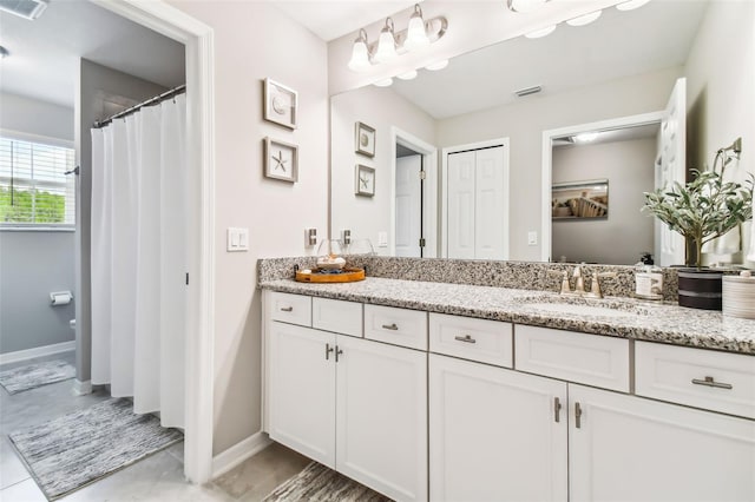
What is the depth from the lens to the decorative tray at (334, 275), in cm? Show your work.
Opposite edges: (293, 277), (365, 274)
Physical span across the line of sight ≈ 38.3 cm
Apparent span = √((365 − 293)² + (277 − 274)²) = 72 px
Focal length ≈ 360 px
Distance from the camera = focal length × physical span ÷ apparent span = 360 × 38.3 ÷ 72 = 191.5 cm
